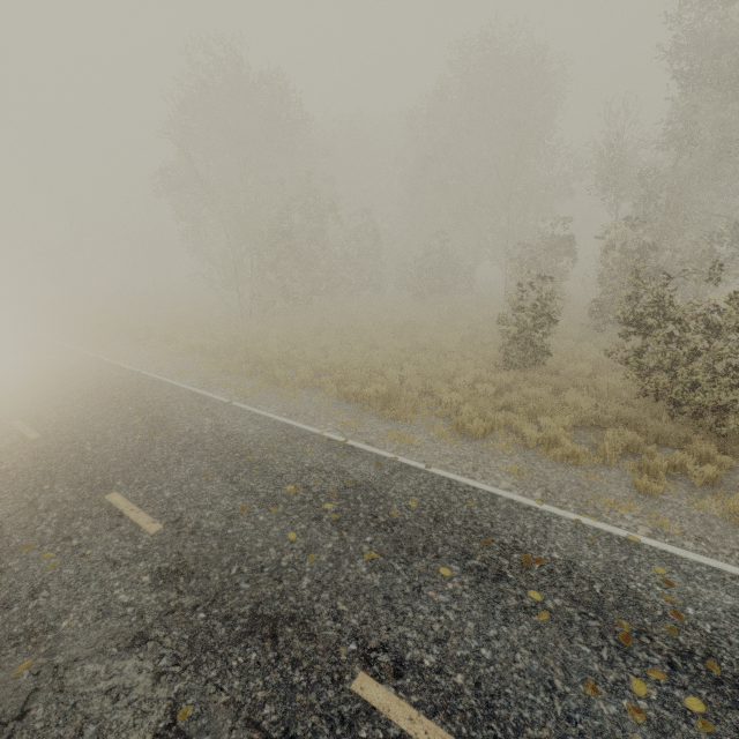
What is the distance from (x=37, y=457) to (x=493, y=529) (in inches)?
333

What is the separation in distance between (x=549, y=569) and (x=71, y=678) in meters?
5.19

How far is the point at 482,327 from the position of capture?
16.7 metres

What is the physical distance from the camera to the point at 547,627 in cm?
387

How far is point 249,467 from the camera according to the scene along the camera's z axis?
268 inches

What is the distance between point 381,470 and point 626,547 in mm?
3715

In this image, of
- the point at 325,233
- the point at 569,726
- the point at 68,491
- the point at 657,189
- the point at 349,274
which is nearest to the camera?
the point at 569,726

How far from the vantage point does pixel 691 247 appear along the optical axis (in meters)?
17.0

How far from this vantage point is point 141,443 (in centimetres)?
764

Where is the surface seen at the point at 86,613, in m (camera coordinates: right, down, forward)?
(-3.16, 2.72, 4.11)

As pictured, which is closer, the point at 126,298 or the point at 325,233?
the point at 325,233

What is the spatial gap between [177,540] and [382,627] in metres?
3.05

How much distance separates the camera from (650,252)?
523 inches

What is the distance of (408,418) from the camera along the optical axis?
8953mm

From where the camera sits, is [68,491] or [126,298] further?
[126,298]

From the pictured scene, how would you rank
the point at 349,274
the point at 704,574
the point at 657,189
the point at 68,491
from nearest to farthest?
the point at 704,574
the point at 68,491
the point at 657,189
the point at 349,274

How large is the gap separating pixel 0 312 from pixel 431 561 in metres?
34.7

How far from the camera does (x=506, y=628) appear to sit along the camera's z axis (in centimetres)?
386

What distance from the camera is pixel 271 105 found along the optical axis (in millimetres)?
22750

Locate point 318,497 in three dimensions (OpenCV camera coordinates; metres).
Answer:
(-0.83, 2.06, 5.96)

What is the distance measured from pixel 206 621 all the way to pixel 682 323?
982cm

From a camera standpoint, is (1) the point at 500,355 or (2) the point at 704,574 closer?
(2) the point at 704,574
